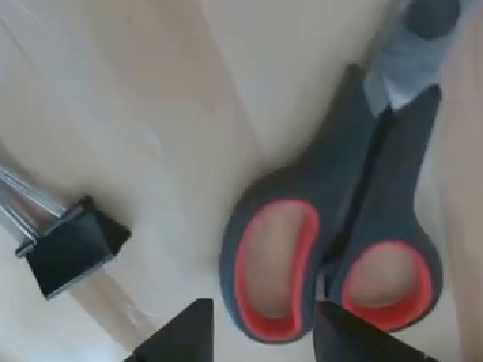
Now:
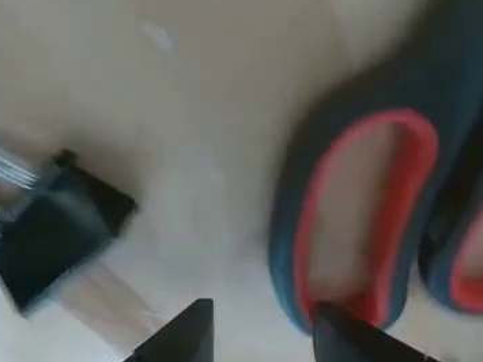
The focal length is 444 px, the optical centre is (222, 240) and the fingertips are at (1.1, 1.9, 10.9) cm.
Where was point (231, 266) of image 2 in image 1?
[190, 276]
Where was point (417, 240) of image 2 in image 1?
[314, 281]
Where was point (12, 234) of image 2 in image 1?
[44, 244]
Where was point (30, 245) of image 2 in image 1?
[55, 253]
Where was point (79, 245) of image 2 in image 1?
[88, 256]
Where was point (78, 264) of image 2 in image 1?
[87, 270]
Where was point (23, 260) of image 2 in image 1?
[49, 262]
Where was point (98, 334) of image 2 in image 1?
[94, 318]
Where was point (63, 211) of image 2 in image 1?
[79, 233]
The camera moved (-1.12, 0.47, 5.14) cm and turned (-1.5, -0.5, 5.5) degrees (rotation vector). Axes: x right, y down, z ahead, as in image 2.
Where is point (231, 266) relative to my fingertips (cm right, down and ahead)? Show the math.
Match in image 1: (190, 276)
Lens distortion: small
Without the rotation = (190, 276) rotated by (1.5, 0.5, -5.5) degrees = (197, 267)
Parallax in x = 197 - 231 = -34 px
Pixels from centre = 197 - 222 = -25 px
Depth = (focal length * move right - pixels from centre * move ahead) / parallax = (444 * (-1.12) - (-25) * 5.14) / (-34) = (-497.28 - (-128.5)) / (-34) = -368.78 / (-34) = 10.8 cm
Right of the camera = (x - centre x) * depth / focal length = (231 - 222) * 10.8 / 444 = 0.2 cm
Down from the camera = (y - centre y) * depth / focal length = (266 - 240) * 10.8 / 444 = 0.6 cm
From the fingertips = (right, down, depth) - fingertips = (0.2, 0.6, 10.8) - (1.1, 1.9, 10.9) = (-0.9, -1.3, -0.1) cm
Between the fingers? maybe
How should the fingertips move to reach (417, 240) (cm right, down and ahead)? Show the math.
Match in image 1: (314, 281)
Lens distortion: small
Without the rotation = (314, 281) rotated by (1.5, 0.5, -5.5) degrees = (321, 260)
Parallax in x = 321 - 417 = -96 px
Pixels from centre = 321 - 222 = 99 px
Depth = (focal length * move right - pixels from centre * move ahead) / parallax = (444 * (-1.12) - 99 * 5.14) / (-96) = (-497.28 - 508.86) / (-96) = -1006.14 / (-96) = 10.5 cm
Right of the camera = (x - centre x) * depth / focal length = (417 - 222) * 10.5 / 444 = 4.6 cm
Down from the camera = (y - centre y) * depth / focal length = (240 - 240) * 10.5 / 444 = 0.0 cm
From the fingertips = (right, down, depth) - fingertips = (4.6, 0.0, 10.5) - (1.1, 1.9, 10.9) = (3.5, -1.9, -0.4) cm
Between the fingers? no
